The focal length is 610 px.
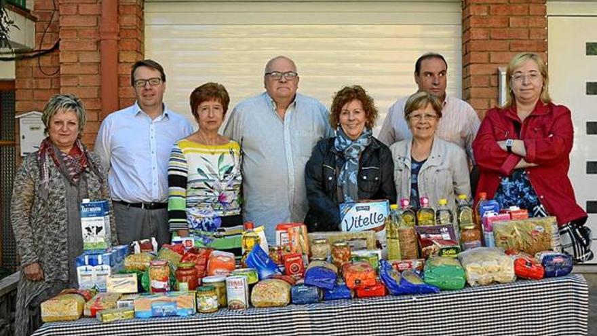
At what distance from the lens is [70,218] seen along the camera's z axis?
3.43 m

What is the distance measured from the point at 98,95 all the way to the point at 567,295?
4.43 m

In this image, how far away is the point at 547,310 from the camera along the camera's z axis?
279 centimetres

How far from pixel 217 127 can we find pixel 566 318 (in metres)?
2.19

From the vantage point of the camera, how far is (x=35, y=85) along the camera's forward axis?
5871mm

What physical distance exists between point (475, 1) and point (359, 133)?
289cm

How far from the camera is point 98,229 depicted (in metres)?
3.15

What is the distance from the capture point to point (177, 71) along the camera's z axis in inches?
240

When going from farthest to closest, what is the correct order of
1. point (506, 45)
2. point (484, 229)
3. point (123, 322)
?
1. point (506, 45)
2. point (484, 229)
3. point (123, 322)

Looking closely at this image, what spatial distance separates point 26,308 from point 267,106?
73.7 inches

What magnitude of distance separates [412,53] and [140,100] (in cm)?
312

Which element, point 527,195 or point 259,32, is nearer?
point 527,195

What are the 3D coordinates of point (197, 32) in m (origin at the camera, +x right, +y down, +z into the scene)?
(-1.01, -1.35, 6.08)

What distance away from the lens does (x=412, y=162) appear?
3.64 meters

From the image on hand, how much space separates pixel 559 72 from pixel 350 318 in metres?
4.37

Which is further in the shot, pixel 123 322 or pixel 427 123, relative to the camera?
pixel 427 123

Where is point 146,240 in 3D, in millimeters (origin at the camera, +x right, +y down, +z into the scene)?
(-840, 400, 3377)

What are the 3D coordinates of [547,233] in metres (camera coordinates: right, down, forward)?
(1.22, 0.32, 3.01)

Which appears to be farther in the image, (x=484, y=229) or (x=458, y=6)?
(x=458, y=6)

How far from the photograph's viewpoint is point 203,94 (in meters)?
3.69

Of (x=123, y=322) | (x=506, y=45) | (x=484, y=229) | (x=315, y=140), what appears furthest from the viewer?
(x=506, y=45)

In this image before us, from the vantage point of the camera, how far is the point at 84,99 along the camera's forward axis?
5691mm

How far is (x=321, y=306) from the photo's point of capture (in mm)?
2688
